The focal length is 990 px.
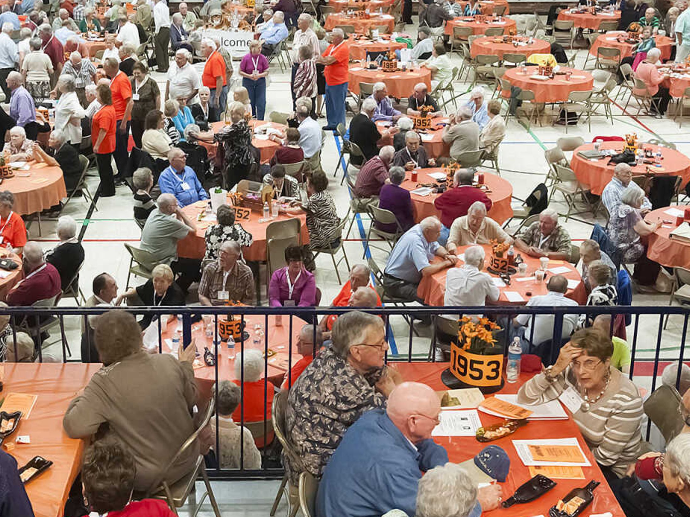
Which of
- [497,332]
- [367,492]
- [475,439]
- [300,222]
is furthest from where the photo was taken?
[300,222]

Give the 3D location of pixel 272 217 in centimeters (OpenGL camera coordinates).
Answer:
(-70, 40, -946)

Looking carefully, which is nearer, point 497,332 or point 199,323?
point 497,332

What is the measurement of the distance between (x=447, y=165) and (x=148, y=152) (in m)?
3.41

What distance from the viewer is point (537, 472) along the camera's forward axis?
4.33 m

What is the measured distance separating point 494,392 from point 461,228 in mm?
4075

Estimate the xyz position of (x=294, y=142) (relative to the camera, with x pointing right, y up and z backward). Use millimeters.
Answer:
(-585, 1317, -11271)

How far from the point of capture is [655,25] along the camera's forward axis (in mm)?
20900

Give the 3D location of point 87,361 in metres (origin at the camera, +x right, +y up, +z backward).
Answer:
(-1.76, -0.70, -6.58)

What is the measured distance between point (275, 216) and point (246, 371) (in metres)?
3.51

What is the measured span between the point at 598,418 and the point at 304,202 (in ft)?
17.3

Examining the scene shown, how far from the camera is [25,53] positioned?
1595 cm

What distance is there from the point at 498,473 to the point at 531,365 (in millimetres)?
1093

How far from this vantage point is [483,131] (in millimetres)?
12630

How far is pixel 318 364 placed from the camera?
4444 mm

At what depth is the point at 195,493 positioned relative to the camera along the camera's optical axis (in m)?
5.16

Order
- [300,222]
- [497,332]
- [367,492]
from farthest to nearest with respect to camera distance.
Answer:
[300,222] → [497,332] → [367,492]

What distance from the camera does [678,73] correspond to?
1658cm

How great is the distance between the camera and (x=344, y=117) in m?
15.3

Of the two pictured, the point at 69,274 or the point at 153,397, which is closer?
the point at 153,397

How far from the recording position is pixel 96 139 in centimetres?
1211

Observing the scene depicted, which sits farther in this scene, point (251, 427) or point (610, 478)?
point (251, 427)

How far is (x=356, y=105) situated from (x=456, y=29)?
822cm
